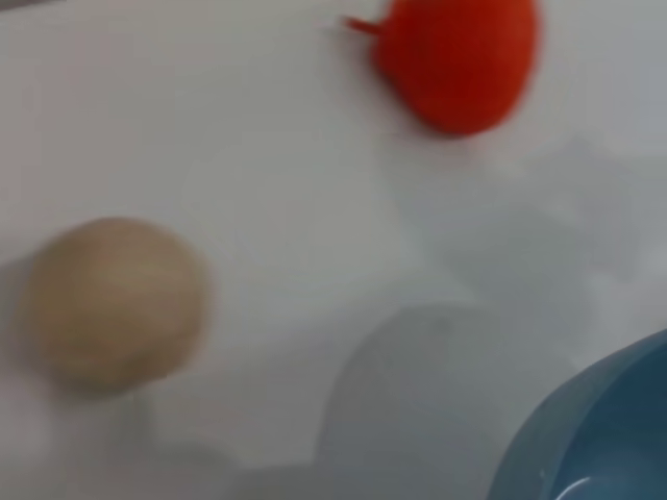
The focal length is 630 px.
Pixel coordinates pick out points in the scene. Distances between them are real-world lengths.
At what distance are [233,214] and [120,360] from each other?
0.313 ft

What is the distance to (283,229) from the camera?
286 millimetres

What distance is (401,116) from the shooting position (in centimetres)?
33.7

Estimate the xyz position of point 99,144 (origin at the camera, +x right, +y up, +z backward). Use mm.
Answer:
(-98, 47, -275)

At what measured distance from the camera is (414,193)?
1.045ft

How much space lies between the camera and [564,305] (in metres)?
0.32

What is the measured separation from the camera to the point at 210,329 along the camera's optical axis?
256 mm

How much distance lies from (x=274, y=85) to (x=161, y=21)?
0.206ft

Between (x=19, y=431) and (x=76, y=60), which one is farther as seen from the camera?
(x=76, y=60)

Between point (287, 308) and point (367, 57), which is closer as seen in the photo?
point (287, 308)

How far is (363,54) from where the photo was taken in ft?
1.14

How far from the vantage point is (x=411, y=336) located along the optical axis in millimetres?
284

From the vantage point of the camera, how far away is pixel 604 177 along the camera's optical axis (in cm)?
36.7

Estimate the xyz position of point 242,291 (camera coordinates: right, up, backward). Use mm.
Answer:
(-36, -16, -267)

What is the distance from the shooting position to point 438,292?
299mm

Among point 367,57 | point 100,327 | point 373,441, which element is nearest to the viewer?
point 100,327

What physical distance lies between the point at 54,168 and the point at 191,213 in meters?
0.06

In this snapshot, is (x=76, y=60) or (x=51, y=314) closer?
(x=51, y=314)

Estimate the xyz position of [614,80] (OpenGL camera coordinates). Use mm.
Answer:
(182, 109, -406)

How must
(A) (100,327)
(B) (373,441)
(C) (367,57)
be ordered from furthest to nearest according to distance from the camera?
1. (C) (367,57)
2. (B) (373,441)
3. (A) (100,327)

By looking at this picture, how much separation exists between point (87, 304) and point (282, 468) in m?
0.10

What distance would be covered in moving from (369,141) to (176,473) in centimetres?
18.2

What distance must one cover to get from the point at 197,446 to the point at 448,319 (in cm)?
12.6
